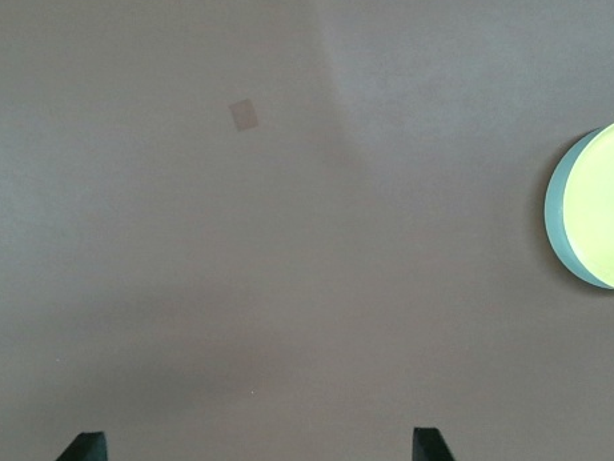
Input: Depth to point (x=179, y=316), please. Use centimetres.
Output: 56.4
Input: What is the depth value of point (x=436, y=19), in centimetres?
Output: 53.8
Input: depth from camera for point (x=48, y=316)
Use centimetres.
Output: 56.2
